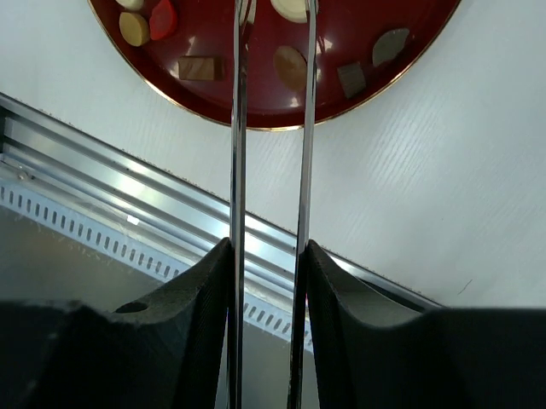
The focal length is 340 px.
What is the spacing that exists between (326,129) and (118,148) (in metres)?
0.21

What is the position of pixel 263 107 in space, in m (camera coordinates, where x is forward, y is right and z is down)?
(0.297, -0.010, -0.086)

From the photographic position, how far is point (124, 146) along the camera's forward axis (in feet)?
1.11

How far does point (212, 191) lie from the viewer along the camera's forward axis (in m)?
0.34

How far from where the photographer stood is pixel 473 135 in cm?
28.1

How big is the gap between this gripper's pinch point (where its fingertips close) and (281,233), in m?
0.20

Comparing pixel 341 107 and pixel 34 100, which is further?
pixel 34 100

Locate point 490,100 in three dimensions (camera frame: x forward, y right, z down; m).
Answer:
(0.269, 0.176, -0.084)

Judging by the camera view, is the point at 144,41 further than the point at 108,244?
No

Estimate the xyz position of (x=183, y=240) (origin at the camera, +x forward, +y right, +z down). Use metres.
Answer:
(0.368, -0.099, 0.040)

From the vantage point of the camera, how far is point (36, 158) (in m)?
0.36

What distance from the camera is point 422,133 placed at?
0.942 ft

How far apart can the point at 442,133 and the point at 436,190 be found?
52 millimetres

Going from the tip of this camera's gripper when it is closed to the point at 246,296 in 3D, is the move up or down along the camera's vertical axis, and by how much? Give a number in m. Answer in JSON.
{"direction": "down", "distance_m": 0.087}

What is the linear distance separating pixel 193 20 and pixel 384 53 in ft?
0.52

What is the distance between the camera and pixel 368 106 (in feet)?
0.94

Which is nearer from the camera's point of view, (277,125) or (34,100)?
(277,125)

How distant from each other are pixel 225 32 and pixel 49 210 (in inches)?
11.16

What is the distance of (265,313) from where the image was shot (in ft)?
1.26

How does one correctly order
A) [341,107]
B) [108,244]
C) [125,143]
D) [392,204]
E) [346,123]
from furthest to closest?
1. [108,244]
2. [125,143]
3. [392,204]
4. [346,123]
5. [341,107]

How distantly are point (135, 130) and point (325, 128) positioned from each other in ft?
0.61

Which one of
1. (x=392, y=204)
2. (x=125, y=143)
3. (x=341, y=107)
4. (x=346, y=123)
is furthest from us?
(x=125, y=143)

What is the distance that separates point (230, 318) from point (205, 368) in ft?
0.15

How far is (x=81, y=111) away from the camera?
33.1 cm

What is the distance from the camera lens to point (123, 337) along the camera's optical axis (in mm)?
44

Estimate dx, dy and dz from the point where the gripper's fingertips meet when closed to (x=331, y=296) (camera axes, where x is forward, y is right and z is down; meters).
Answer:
(-0.065, 0.017, 0.005)

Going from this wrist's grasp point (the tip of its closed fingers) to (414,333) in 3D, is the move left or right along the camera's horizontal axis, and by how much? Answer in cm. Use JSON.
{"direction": "right", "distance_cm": 1.9}
